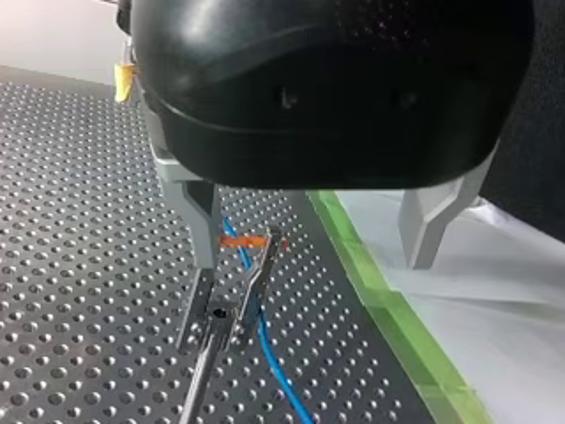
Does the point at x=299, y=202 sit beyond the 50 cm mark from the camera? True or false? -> True.
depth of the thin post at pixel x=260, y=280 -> 22 cm.
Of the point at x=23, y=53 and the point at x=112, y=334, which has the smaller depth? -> The point at x=112, y=334.
